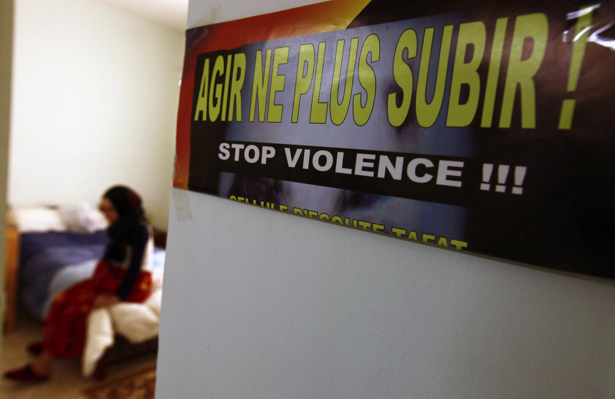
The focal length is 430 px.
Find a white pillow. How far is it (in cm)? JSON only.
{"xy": [38, 219], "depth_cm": 352.7}
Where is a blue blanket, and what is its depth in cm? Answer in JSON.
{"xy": [52, 261], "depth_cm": 294.8}
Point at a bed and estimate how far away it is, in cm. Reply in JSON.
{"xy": [71, 263], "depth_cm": 293.4}
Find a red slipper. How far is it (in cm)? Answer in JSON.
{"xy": [25, 375], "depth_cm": 243.0}
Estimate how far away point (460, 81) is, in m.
0.90
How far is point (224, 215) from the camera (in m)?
1.20
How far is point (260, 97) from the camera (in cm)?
111.0
